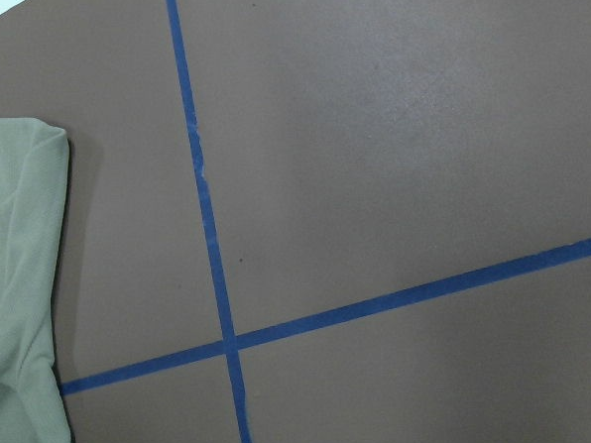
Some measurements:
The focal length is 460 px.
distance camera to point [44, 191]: 39.6 centimeters.
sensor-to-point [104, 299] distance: 37.5 centimeters.
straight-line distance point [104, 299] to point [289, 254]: 16.2 centimeters.
